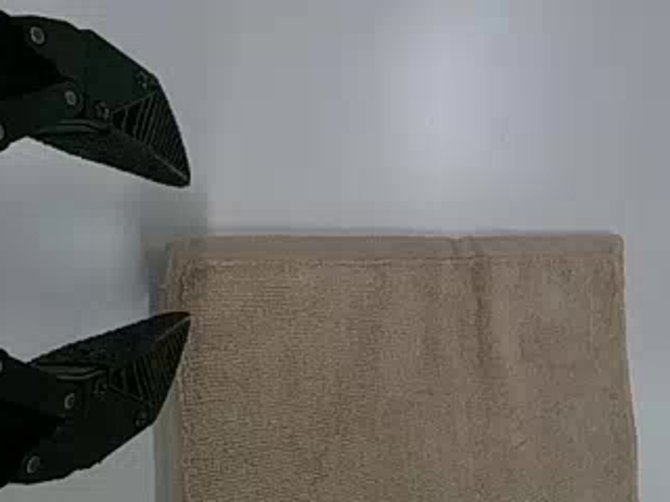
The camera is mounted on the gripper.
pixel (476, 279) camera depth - 28.1 centimeters
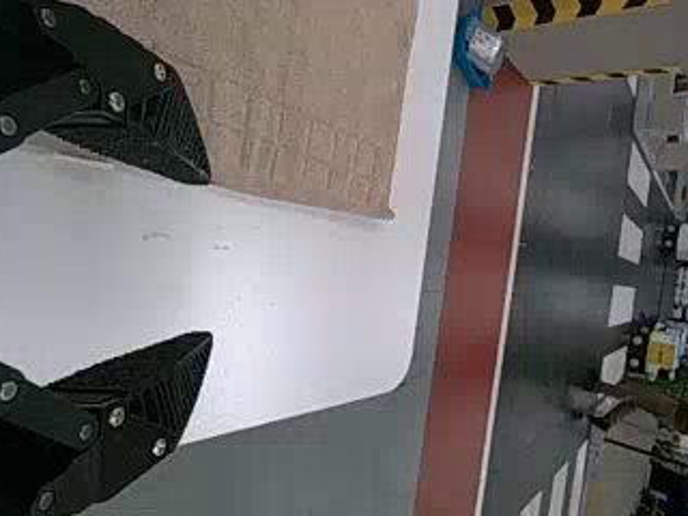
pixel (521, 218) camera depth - 297.5 centimeters
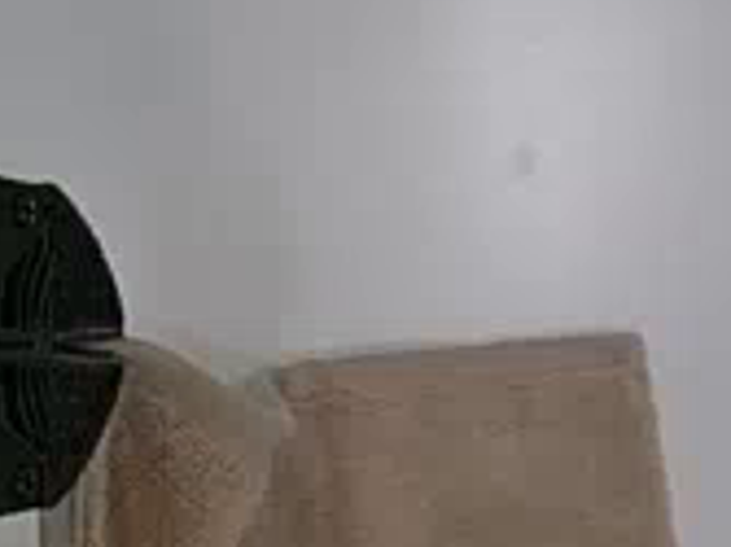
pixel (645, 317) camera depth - 40.8 centimeters
